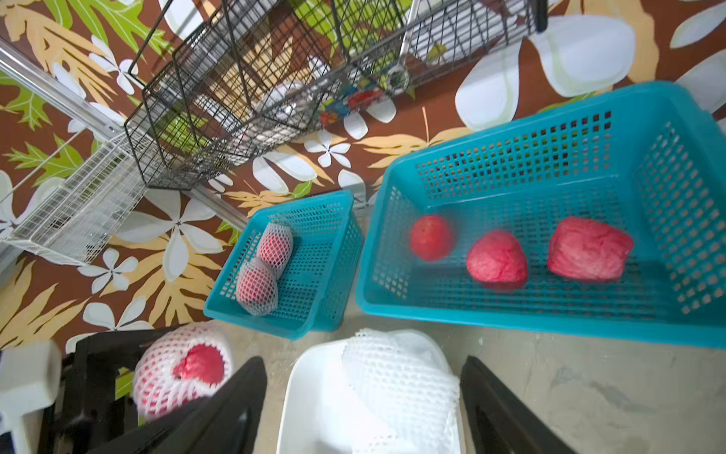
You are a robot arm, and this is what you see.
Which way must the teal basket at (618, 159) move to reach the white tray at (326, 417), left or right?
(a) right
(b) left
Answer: b
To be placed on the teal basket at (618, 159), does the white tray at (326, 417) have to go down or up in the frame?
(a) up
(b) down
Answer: a
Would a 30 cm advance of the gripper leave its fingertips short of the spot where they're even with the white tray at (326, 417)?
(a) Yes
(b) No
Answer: b
